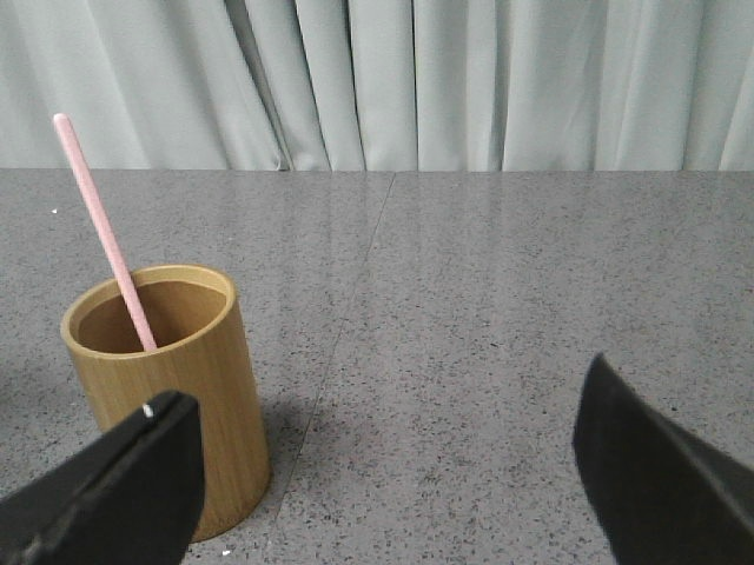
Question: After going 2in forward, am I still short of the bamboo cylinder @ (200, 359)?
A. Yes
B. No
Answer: A

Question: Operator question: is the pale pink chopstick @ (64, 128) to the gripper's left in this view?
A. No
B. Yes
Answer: B

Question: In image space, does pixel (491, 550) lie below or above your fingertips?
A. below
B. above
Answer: A

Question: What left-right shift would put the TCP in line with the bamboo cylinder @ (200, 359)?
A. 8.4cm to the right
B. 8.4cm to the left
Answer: B

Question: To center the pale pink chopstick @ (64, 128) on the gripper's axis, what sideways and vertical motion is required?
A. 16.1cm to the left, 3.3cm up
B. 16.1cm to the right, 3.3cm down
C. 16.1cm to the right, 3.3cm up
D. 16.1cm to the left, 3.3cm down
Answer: A

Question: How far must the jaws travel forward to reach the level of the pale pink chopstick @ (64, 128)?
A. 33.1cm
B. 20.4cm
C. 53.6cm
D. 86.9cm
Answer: B

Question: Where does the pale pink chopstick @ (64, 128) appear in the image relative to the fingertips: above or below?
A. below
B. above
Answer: B

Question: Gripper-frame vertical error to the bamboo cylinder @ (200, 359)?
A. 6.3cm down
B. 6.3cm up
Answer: A

